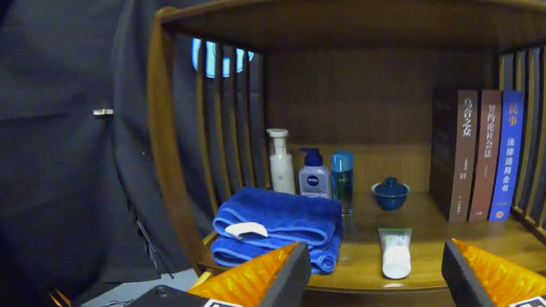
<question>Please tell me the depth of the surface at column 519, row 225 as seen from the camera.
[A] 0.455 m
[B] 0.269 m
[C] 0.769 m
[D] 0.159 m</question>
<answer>B</answer>
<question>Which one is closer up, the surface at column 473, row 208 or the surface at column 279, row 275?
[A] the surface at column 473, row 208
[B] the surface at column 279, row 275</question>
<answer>B</answer>
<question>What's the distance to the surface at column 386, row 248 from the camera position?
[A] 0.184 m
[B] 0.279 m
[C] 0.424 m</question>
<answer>B</answer>
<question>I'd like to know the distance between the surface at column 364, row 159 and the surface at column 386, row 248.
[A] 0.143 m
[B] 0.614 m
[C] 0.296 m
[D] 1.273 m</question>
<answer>C</answer>
